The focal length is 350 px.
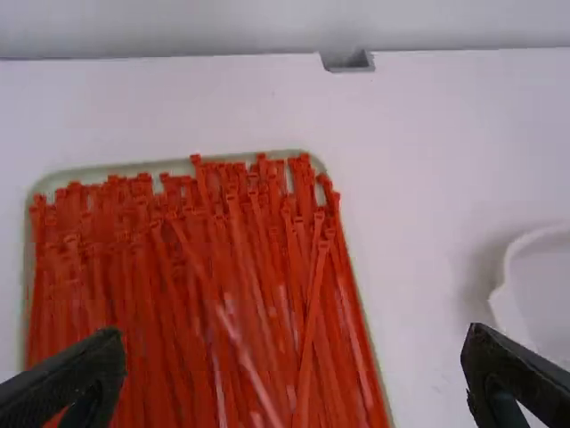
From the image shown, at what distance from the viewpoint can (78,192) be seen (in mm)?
293

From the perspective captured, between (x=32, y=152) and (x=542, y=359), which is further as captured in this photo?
(x=32, y=152)

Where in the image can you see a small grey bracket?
(346, 61)

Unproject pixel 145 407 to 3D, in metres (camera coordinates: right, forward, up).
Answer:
(-0.106, 0.247, -0.136)

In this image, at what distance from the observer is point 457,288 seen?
1.117 feet

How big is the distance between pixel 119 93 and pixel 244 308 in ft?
0.809

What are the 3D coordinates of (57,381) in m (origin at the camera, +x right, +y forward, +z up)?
(-0.047, 0.068, -0.032)

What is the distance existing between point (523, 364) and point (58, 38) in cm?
44.7

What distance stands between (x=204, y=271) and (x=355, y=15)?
33.8cm

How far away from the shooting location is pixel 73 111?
327 mm

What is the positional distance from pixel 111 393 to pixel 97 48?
0.391 meters

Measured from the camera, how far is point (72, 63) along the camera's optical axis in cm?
34.6

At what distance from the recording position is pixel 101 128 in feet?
1.069

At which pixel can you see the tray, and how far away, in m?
(106,168), 0.305 m

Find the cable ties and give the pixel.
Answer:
(205,268)

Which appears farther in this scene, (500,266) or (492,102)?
(492,102)

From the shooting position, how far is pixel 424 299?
0.330 metres

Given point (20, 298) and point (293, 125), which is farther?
point (293, 125)

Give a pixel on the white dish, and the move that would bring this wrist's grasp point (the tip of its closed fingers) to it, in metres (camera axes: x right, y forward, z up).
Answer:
(540,277), offset (0.258, 0.265, -0.028)

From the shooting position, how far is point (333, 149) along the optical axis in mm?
370

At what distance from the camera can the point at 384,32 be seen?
17.14 inches
